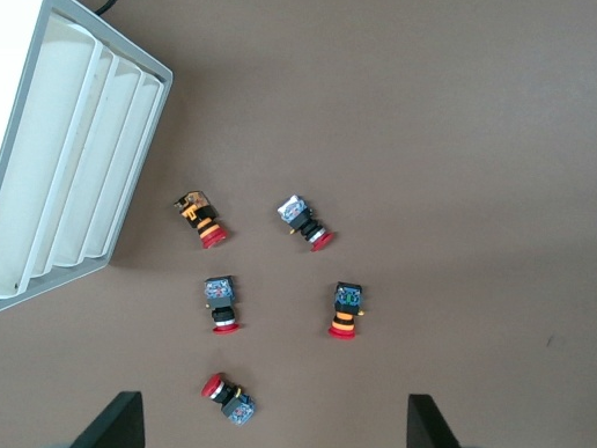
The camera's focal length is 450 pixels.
1. Quick one: depth of the red push-buttons at (228, 399)? (in cm) Round it.
65
2. If you stretched a string from the red push-buttons at (228, 399) straight to the spot at pixel (91, 146), how long would it be? (in cm) Round it.
40
3. Let me check the distance from the spot at pixel (161, 103) to the spot at pixel (523, 78). (in cm) Round it.
48
